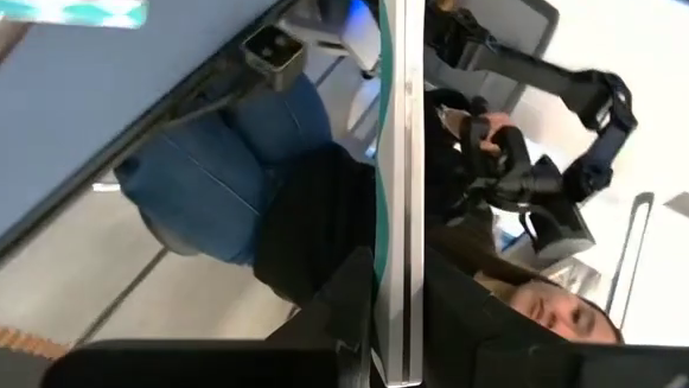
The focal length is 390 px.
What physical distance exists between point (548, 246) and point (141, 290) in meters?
1.52

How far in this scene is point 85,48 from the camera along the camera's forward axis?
22.3cm

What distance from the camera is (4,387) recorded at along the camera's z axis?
1.23 meters

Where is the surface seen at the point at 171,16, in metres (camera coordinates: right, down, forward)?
(-0.118, -0.121, 0.263)

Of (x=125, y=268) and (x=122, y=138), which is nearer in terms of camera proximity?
(x=122, y=138)

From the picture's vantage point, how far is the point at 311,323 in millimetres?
63

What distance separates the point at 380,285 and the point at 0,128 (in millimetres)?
234

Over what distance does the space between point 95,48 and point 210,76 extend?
3.82 inches

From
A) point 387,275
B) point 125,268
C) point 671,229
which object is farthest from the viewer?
point 671,229

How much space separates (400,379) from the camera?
0.08 metres

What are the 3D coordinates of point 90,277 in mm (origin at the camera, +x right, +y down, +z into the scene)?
(-916, 300, 1397)

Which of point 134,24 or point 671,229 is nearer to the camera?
point 134,24

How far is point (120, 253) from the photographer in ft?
4.79

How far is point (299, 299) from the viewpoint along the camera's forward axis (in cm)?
59.9

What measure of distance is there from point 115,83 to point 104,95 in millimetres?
10

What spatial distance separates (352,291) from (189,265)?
183.7cm

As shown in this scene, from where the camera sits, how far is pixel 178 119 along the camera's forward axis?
309mm

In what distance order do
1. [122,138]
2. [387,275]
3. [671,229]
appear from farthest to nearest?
[671,229], [122,138], [387,275]

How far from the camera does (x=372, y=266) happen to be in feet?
0.29

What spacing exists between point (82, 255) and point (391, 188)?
5.067 feet

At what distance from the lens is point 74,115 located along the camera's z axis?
0.785 feet

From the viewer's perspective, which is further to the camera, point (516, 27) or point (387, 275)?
point (516, 27)

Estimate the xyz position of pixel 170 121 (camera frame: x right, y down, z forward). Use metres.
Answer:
(-0.137, -0.057, 0.305)
